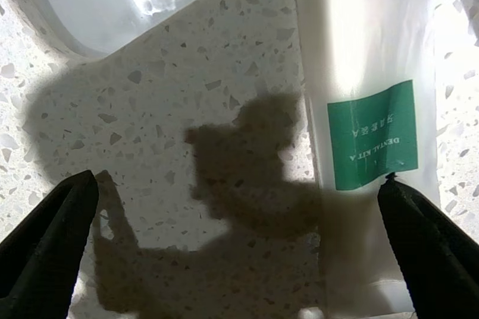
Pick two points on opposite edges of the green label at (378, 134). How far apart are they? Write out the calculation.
Real size ≈ 2.7 cm
Endpoints: (331, 139), (416, 131)
Size in pixels = √((416 - 331)² + (139 - 131)²) = 85 px
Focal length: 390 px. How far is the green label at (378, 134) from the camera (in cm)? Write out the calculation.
Depth = focal length · real size / size in pixels = 390 · 2.7 / 85 = 12.4 cm
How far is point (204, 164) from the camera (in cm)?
13.4
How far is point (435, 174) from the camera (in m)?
0.130
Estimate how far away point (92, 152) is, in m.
0.134
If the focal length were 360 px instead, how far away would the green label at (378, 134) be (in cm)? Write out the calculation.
Depth = focal length · real size / size in pixels = 360 · 2.7 / 85 = 11.4 cm
